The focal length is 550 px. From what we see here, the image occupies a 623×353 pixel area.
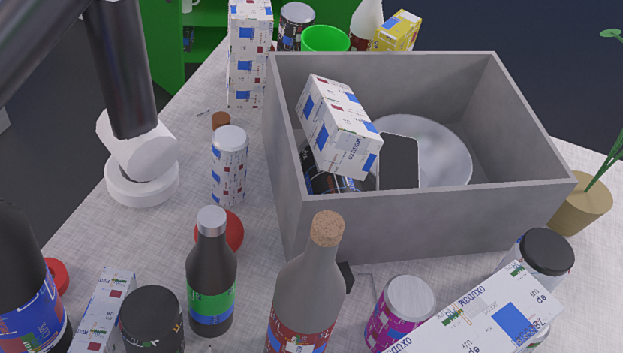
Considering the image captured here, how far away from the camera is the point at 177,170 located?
868 millimetres

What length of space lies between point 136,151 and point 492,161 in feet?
1.970

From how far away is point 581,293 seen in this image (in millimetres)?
864

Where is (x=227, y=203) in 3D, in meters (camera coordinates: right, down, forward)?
(-0.132, 0.042, 0.866)

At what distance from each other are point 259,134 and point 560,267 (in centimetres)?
53.4

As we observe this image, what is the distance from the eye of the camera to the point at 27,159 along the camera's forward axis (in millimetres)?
2047

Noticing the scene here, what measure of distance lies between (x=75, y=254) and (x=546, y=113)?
242.3cm

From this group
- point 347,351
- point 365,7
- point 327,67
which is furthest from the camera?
point 365,7

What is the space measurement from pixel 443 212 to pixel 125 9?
48.4cm

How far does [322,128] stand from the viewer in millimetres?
788

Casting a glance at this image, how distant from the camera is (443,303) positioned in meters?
0.816

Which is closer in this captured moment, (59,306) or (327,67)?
(59,306)

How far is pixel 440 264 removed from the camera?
0.861 m

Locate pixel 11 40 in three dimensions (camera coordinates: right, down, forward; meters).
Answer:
(-0.302, -0.137, 0.557)

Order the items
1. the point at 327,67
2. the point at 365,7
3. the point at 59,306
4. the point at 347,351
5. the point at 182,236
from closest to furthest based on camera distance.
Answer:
the point at 59,306, the point at 347,351, the point at 182,236, the point at 327,67, the point at 365,7

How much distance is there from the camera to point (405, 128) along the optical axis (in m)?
0.989

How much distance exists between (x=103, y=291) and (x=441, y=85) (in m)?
0.655

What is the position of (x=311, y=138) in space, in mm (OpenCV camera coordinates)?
(-1, -56, 819)

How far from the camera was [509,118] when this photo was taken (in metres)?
0.920

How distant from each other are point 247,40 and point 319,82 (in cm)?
15.1

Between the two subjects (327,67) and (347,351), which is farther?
(327,67)

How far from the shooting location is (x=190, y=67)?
2518 millimetres
